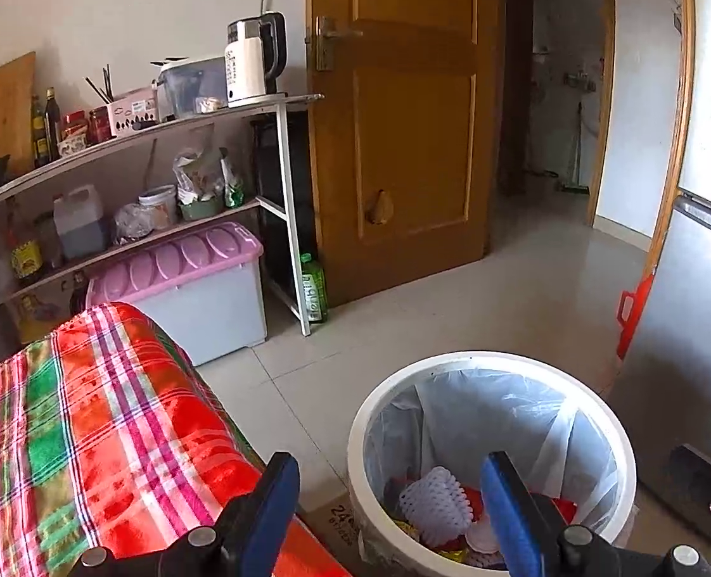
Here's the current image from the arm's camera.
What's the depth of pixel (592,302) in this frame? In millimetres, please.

1371mm

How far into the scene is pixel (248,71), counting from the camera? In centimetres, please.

80.9cm

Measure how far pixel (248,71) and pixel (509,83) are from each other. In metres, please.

2.257m

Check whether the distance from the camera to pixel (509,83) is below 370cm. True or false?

true

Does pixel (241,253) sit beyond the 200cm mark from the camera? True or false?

false

